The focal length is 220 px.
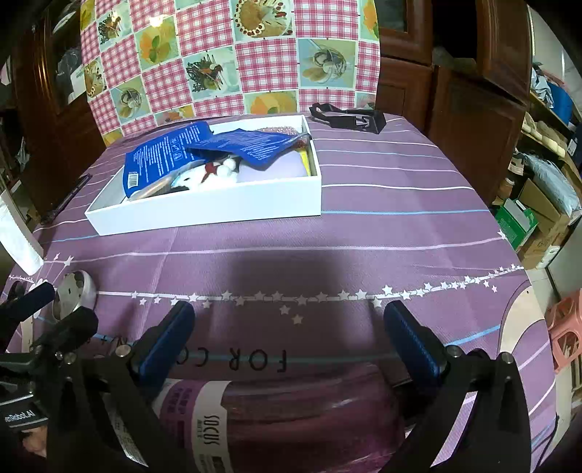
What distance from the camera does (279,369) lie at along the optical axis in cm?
11.3

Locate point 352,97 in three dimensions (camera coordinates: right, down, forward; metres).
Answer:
(0.143, -0.316, 0.409)

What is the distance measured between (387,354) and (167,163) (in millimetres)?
280

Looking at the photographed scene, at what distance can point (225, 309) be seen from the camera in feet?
0.467

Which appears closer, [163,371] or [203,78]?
[163,371]

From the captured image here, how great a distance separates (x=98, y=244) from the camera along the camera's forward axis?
19.8cm

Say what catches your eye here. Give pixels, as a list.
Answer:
- purple pack (291,418)

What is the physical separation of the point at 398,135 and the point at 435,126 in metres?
0.211

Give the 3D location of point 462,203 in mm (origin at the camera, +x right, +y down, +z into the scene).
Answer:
(202, -43, 199)

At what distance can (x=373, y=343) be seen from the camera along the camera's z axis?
0.119 meters

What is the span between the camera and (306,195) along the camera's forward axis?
17.9cm

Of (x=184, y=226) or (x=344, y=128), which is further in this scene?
(x=344, y=128)

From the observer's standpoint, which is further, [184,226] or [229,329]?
[184,226]

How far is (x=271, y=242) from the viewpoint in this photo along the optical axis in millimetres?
181

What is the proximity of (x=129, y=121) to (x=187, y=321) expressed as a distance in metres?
0.632

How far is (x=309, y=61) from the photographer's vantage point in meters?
0.350

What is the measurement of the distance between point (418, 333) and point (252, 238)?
145 millimetres

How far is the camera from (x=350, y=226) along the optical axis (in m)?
0.186
